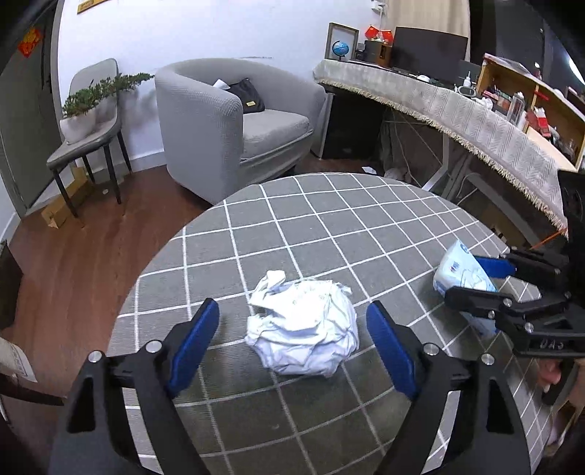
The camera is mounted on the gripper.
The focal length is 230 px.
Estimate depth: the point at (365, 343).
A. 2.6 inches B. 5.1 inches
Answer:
B. 5.1 inches
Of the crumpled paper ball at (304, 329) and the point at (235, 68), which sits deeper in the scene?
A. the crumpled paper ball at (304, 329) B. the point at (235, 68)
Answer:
B. the point at (235, 68)
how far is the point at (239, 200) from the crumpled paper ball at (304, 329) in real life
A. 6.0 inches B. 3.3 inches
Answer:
A. 6.0 inches
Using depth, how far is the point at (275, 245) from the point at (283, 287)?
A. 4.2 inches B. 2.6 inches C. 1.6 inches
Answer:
B. 2.6 inches
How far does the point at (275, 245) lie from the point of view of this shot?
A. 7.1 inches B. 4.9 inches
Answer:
A. 7.1 inches
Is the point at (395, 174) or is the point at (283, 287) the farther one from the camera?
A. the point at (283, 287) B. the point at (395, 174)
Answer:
B. the point at (395, 174)
